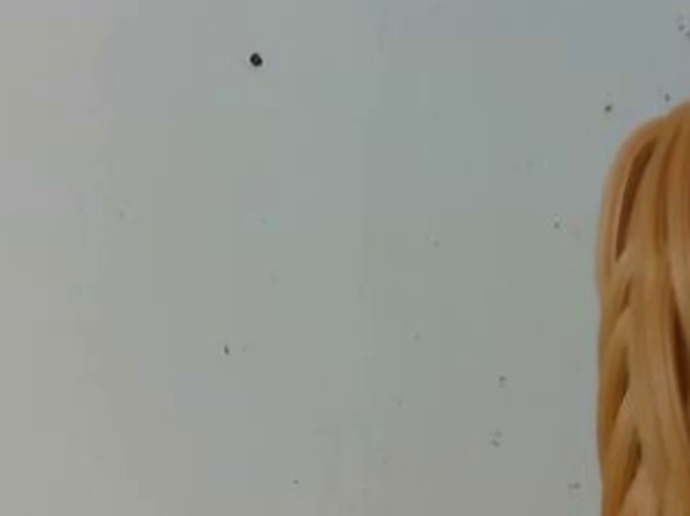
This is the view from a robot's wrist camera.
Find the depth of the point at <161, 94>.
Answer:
9.7 inches
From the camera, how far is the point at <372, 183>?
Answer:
10.1 inches
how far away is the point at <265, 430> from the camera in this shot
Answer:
9.5 inches
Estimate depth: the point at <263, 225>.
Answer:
9.8 inches
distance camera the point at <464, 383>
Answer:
10.1 inches
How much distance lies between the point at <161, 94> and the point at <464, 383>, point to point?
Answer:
3.0 inches
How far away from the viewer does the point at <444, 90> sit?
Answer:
10.4 inches
